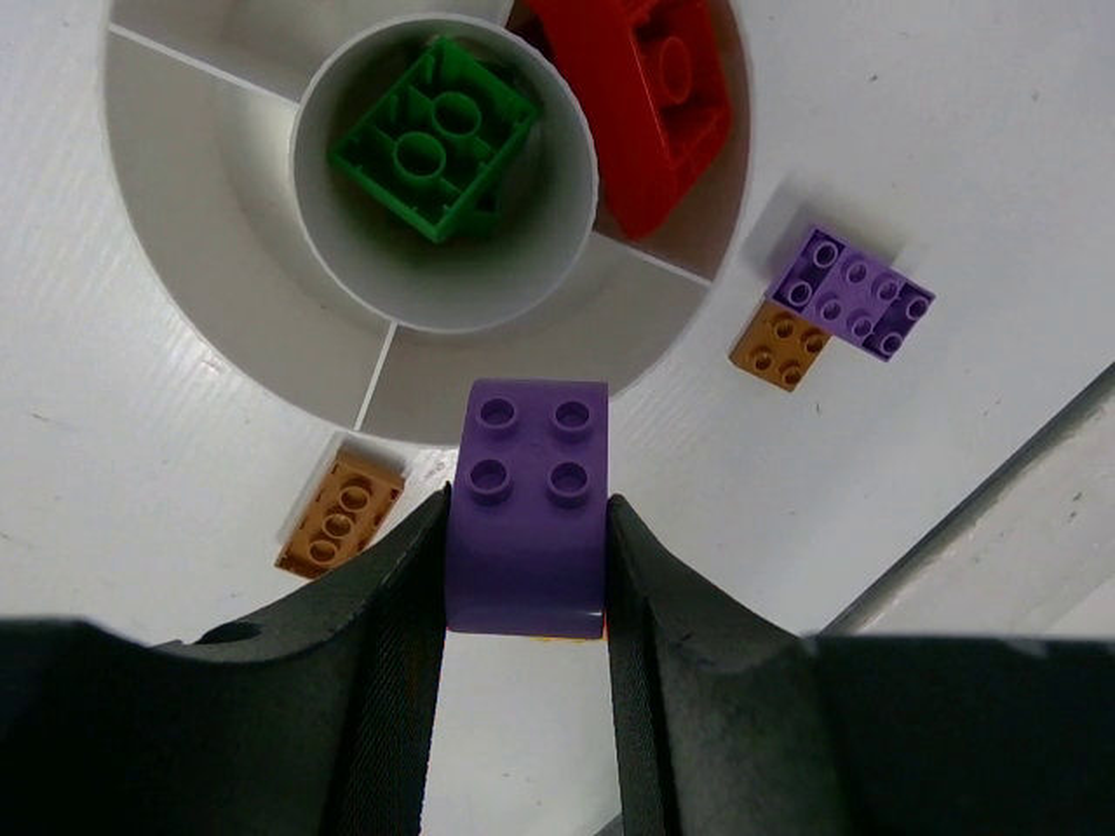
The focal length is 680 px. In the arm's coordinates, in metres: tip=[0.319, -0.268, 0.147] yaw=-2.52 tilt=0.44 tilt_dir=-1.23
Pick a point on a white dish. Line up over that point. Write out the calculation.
White dish: pixel (194, 262)
Where the gripper would land: (527, 503)
Gap right in the image ≈ -0.079 m
Gap up in the image ≈ 0.042 m
Image right, in the arm's axes = (cos(yaw), sin(yaw)) = (cos(-2.52), sin(-2.52)) = (-0.813, -0.582)
Image up, in the arm's axes = (-sin(yaw), cos(yaw)) = (0.582, -0.813)
Move = gap right * image right + gap up * image up = -0.079 * (-0.813, -0.582) + 0.042 * (0.582, -0.813) = (0.089, 0.012) m
New position = tip + move = (0.319, -0.268) + (0.089, 0.012) = (0.408, -0.256) m
Length of the move = sqrt(0.089^2 + 0.012^2) = 0.090 m
Lined up before moving (within 0.02 m)? 0.090 >= 0.02, so no
